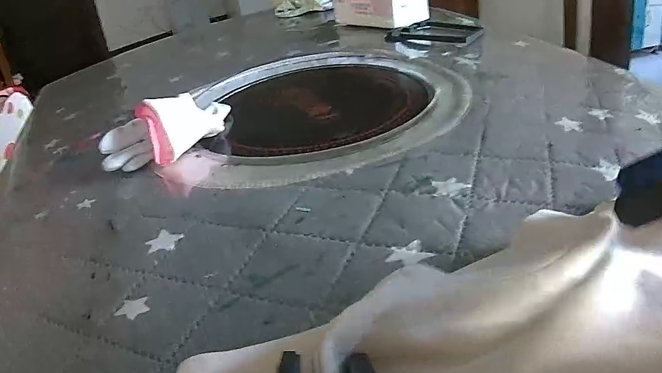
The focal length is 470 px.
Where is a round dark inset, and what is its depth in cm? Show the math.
Pixel: (318, 107)
Endpoints: (230, 126), (428, 86)
Size in pixels = √((428 - 230)² + (126 - 86)²) = 202 px
True size ≈ 19.5 cm
Distance from the camera = focal length · true size / size in pixels = 470 · 19.5 / 202 = 45.4 cm
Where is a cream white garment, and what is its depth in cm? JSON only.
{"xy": [656, 331], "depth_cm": 16.9}
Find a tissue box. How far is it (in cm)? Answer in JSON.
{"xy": [364, 4], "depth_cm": 62.5}
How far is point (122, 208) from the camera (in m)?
0.34
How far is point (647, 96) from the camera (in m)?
0.37
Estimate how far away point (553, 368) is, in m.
0.17
